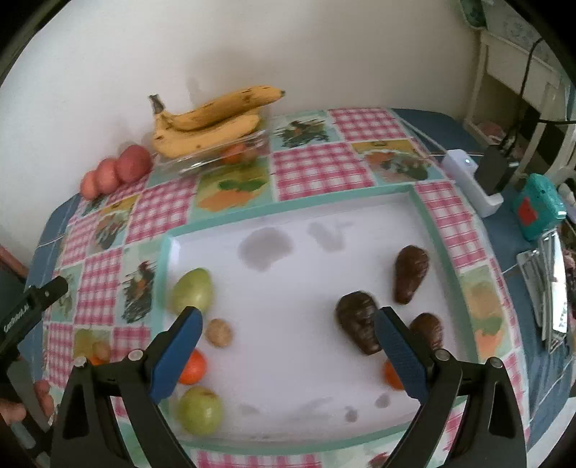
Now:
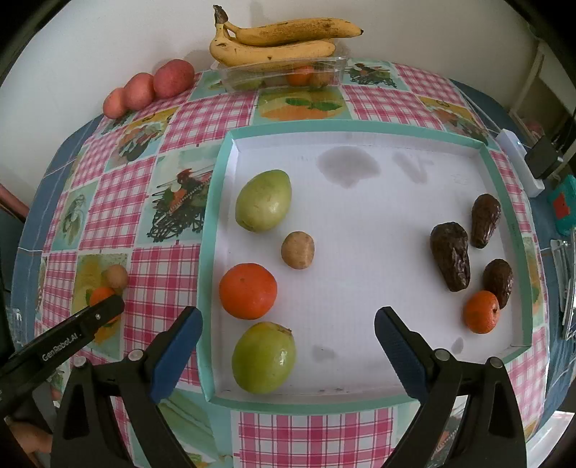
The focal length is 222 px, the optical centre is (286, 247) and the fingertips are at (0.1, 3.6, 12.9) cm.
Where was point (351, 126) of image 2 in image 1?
[264, 211]
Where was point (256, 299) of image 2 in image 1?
[188, 371]
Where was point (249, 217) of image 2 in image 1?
[178, 311]
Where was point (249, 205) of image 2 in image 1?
[176, 303]
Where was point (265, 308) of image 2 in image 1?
[197, 377]
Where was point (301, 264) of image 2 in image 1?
[220, 344]
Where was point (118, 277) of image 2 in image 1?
[104, 352]
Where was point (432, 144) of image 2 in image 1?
[351, 204]
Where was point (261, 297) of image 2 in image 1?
[193, 369]
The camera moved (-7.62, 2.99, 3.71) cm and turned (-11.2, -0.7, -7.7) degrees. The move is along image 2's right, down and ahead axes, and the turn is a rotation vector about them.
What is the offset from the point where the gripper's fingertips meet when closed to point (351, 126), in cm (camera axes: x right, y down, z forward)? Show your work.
In image 1: (264, 211)
Lens distortion: too large to triangulate
Estimated depth ≈ 18.4 cm
Right of the camera ≈ 6.2 cm
Down from the camera ≈ -11.6 cm
From the fingertips = (right, down, depth) - fingertips = (6.2, -11.6, 18.4) - (0.1, 3.6, 12.9) = (6.1, -15.2, 5.5) cm
If I closed now, would that point be between the fingertips? no
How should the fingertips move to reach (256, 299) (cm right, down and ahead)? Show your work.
In image 1: (188, 371)
Lens distortion: too large to triangulate
Estimated depth ≈ 13.6 cm
Right of the camera = (x - centre x) · depth / focal length = (256 - 286) · 13.6 / 222 = -1.8 cm
Down from the camera = (y - centre y) · depth / focal length = (299 - 247) · 13.6 / 222 = 3.2 cm
From the fingertips = (right, down, depth) - fingertips = (-1.8, 3.2, 13.6) - (0.1, 3.6, 12.9) = (-1.9, -0.4, 0.7) cm
If I closed now, would that point be between the fingertips? maybe
